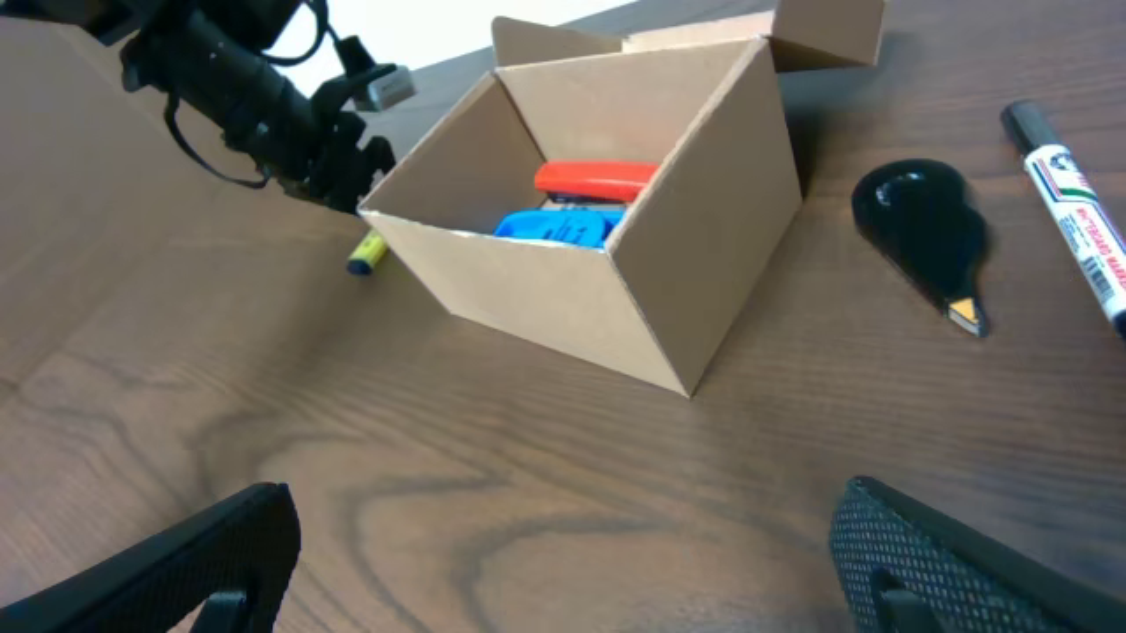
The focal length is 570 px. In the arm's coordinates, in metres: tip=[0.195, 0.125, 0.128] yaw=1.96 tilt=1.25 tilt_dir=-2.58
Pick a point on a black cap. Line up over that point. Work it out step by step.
Black cap: pixel (1030, 130)
Spot straight below the gripper: below the image
Gap right in the image ≈ 0.176 m
Gap up in the image ≈ 0.201 m
Image right, in the arm's axes = (cos(yaw), sin(yaw)) = (cos(1.96), sin(1.96)) = (-0.379, 0.925)
Image up, in the arm's axes = (-sin(yaw), cos(yaw)) = (-0.925, -0.379)
Move = gap right × image right + gap up × image up = 0.176 × (-0.379, 0.925) + 0.201 × (-0.925, -0.379) = (-0.253, 0.087) m
Target = tip + move = (0.195, 0.125) + (-0.253, 0.087) = (-0.058, 0.212) m
Distance to move = √((-0.253)² + 0.087²) = 0.268 m
Already lined up (within 0.02 m)? 0.268 ≥ 0.02, so no
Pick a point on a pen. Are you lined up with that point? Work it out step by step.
Pen: pixel (1068, 196)
Spot straight below the gripper: below the image
Gap right in the image ≈ 0.165 m
Gap up in the image ≈ 0.154 m
Image right, in the arm's axes = (cos(yaw), sin(yaw)) = (cos(1.96), sin(1.96)) = (-0.379, 0.925)
Image up, in the arm's axes = (-sin(yaw), cos(yaw)) = (-0.925, -0.379)
Move = gap right × image right + gap up × image up = 0.165 × (-0.379, 0.925) + 0.154 × (-0.925, -0.379) = (-0.205, 0.094) m
Target = tip + move = (0.195, 0.125) + (-0.205, 0.094) = (-0.010, 0.219) m
Distance to move = √((-0.205)² + 0.094²) = 0.226 m
Lined up (within 0.02 m)? 0.226 ≥ 0.02, so no
